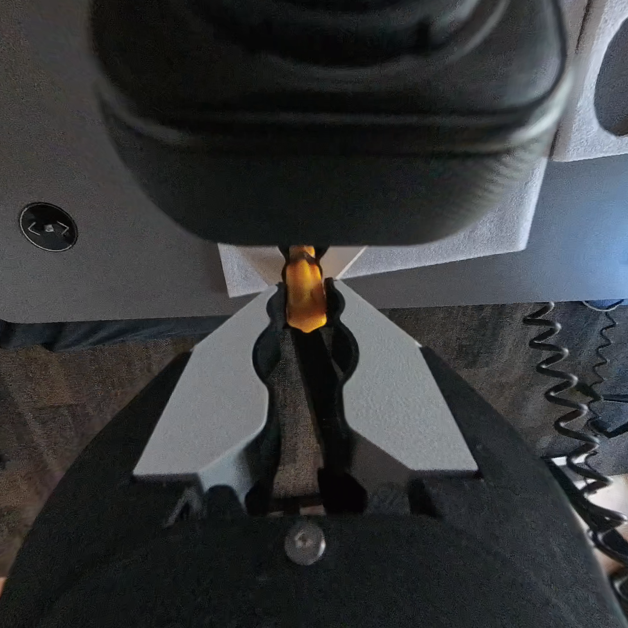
### Of the handle at pixel (302, 298) and the surface at (95, 159), which is a longer way from the camera?
the surface at (95, 159)

### Nearer to camera: the surface at (260, 253), or the surface at (207, 399)?
the surface at (207, 399)

### Please report the distance between the lens and the surface at (308, 215). In inches, please.
approx. 2.0 in

### Would you say the surface at (270, 502) or the surface at (399, 319) is farther from the camera?
the surface at (270, 502)

### Report the depth value at the surface at (613, 470). In inches, please.
approx. 83.1 in

